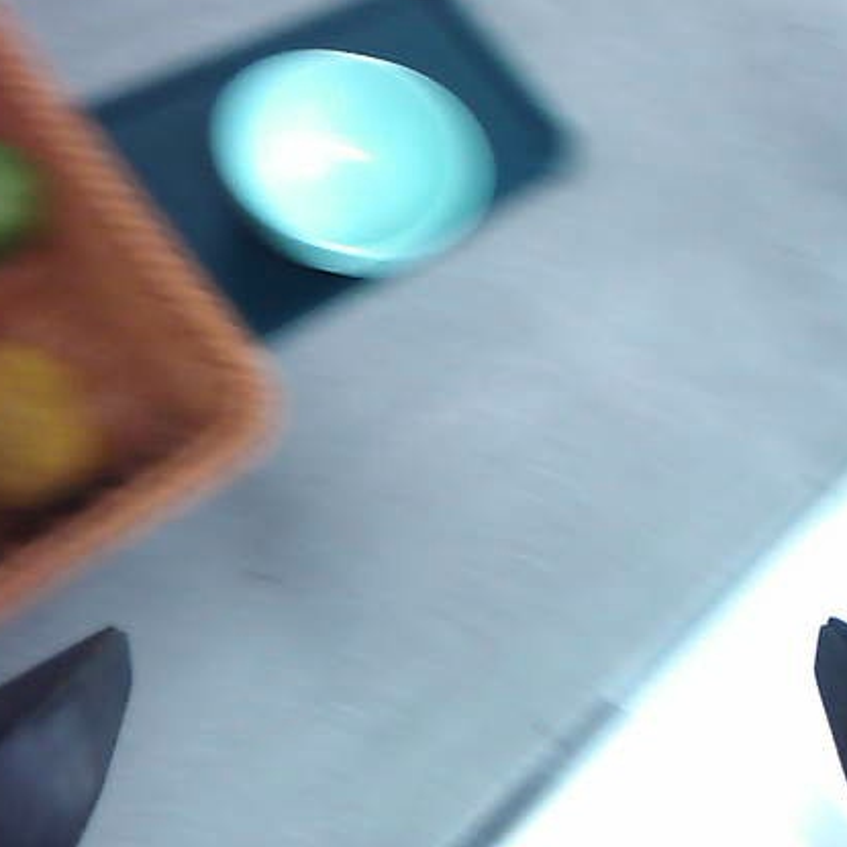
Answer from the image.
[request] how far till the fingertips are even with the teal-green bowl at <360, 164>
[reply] 43.1 centimeters
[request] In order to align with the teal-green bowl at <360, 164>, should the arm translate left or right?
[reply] left
